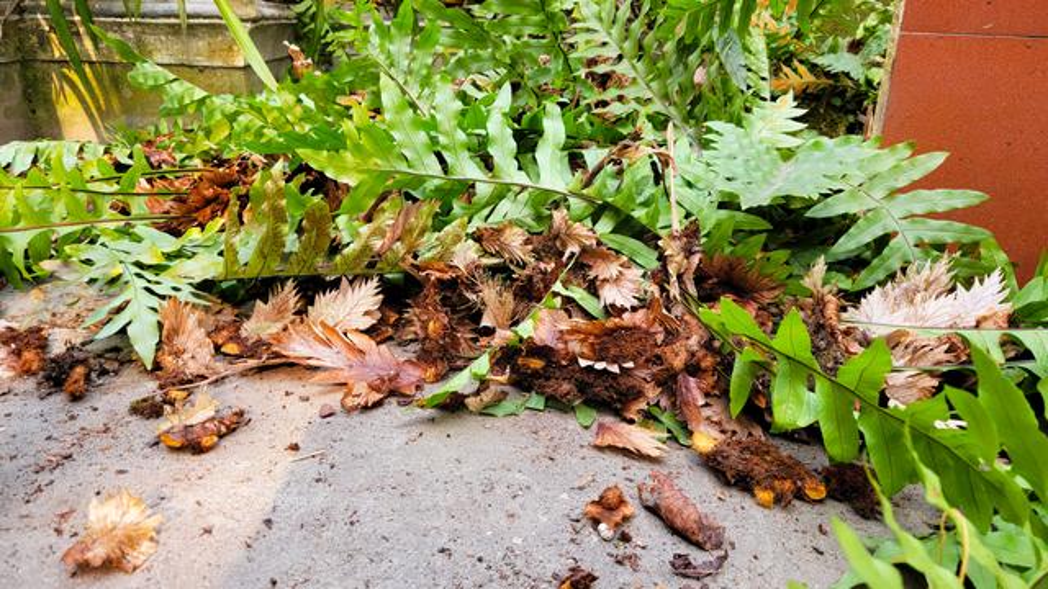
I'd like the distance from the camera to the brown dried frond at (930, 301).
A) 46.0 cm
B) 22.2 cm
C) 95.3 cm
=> C
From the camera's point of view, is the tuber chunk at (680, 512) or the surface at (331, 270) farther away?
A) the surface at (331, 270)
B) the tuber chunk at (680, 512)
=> A
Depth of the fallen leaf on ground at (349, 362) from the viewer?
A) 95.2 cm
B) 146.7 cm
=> A
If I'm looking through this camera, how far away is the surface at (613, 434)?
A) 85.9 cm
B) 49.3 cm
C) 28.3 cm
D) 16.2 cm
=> A
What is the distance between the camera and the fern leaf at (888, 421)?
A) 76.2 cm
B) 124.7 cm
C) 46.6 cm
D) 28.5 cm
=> A
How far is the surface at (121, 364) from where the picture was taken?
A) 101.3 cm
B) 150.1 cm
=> A
